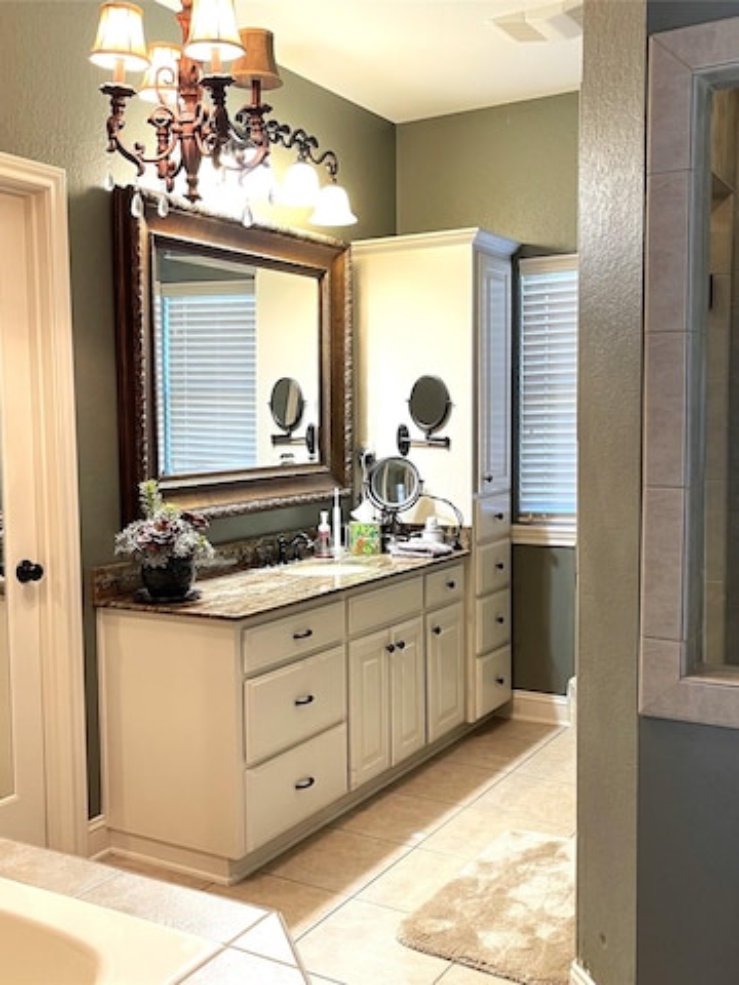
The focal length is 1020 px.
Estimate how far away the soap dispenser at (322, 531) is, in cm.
407.4
